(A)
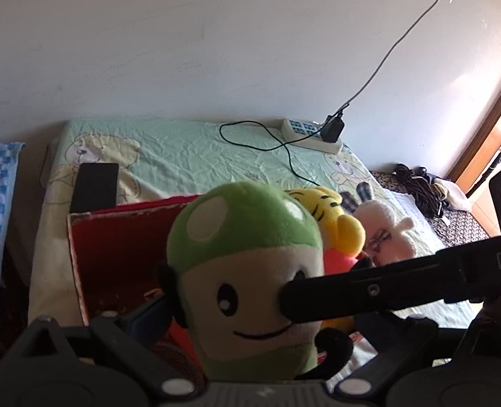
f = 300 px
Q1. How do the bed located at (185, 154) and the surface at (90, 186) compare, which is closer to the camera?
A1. the surface at (90, 186)

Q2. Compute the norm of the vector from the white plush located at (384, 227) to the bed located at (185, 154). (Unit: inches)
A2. ~15.5 inches

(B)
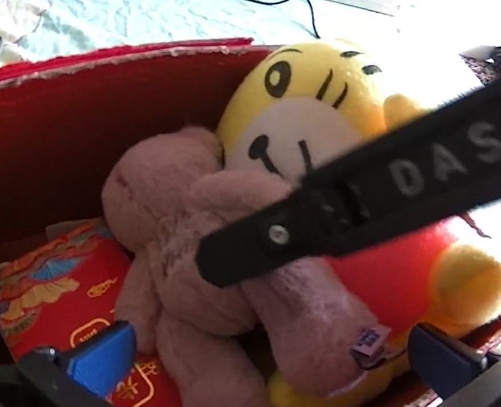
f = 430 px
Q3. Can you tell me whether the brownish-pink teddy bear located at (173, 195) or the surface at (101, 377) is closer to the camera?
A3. the surface at (101, 377)

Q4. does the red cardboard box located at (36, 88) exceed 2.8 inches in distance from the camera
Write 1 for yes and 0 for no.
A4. 1

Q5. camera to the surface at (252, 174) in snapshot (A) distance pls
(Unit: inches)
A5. ~24.0 inches

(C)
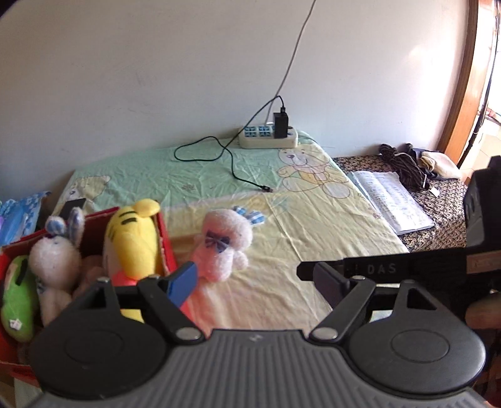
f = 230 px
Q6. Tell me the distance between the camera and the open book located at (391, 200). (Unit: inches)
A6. ~26.1 inches

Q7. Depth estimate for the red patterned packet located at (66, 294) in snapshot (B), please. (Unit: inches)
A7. ~7.6 inches

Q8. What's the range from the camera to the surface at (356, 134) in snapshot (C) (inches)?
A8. ~32.2 inches

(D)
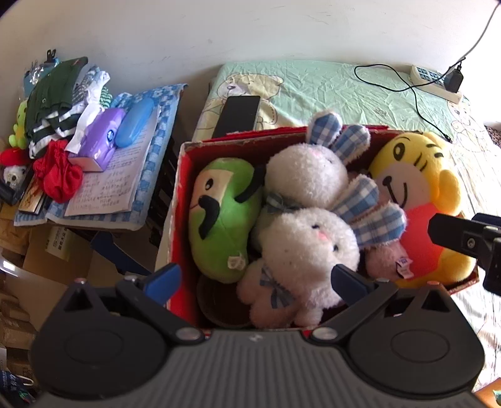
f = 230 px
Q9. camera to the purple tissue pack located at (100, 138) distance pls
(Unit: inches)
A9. ~15.6 inches

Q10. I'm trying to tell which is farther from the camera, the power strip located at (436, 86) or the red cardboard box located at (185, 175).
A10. the power strip

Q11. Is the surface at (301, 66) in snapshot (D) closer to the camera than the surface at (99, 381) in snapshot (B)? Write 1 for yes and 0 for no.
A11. 0

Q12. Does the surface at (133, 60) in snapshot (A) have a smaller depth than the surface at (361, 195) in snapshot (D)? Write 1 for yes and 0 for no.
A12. 0

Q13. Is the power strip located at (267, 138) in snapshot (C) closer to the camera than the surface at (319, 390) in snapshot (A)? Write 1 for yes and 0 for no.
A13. 0

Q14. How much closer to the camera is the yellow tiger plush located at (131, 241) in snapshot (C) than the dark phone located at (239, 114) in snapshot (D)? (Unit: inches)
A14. 9.3 inches

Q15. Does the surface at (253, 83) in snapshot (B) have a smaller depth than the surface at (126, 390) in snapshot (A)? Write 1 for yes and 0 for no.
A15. 0

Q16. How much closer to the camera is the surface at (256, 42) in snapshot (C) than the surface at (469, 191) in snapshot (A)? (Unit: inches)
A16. 38.4 inches

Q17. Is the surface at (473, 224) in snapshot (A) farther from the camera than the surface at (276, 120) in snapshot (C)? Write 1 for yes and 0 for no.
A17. 1

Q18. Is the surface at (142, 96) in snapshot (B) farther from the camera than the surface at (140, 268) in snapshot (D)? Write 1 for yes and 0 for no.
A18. 0

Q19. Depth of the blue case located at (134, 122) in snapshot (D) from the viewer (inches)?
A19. ~17.6 inches

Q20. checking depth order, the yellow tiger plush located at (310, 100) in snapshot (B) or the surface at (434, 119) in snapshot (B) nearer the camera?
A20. the surface at (434, 119) in snapshot (B)

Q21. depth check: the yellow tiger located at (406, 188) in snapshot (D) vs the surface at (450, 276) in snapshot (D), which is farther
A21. the yellow tiger located at (406, 188) in snapshot (D)

